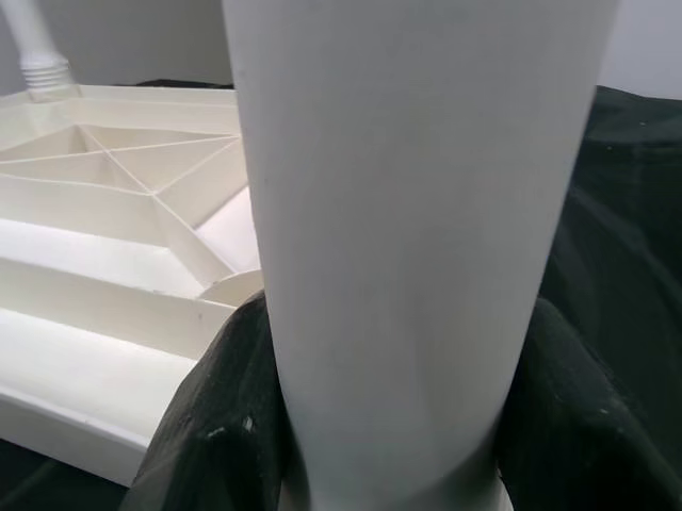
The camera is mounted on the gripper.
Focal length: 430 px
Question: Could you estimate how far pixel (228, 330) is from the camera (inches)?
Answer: About 3 inches.

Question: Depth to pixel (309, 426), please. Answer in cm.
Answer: About 6 centimeters.

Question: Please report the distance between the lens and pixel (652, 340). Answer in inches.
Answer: About 7 inches.

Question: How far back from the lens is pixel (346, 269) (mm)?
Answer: About 52 millimeters.

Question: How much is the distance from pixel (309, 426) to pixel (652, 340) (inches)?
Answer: About 7 inches.

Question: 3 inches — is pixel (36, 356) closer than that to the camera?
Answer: No.

